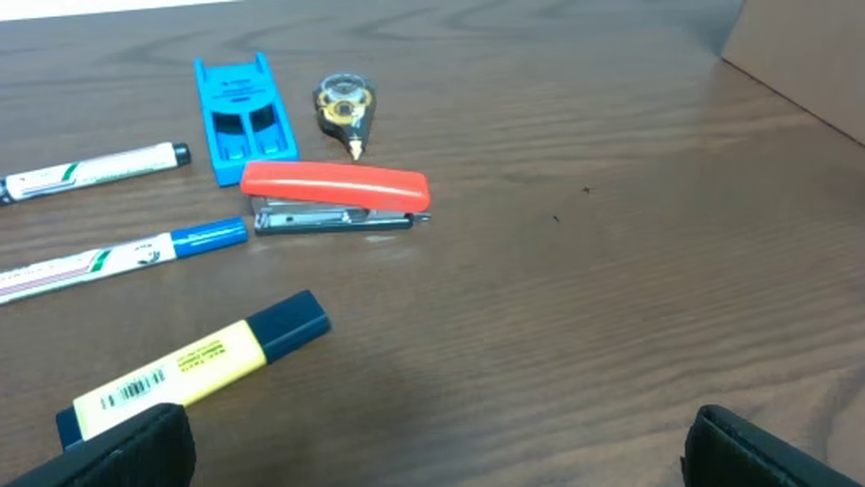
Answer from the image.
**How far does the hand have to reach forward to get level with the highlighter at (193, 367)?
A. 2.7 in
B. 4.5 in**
B

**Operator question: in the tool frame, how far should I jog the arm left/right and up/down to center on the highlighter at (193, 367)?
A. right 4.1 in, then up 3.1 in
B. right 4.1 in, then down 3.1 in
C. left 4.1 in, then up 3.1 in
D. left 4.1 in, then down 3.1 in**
D

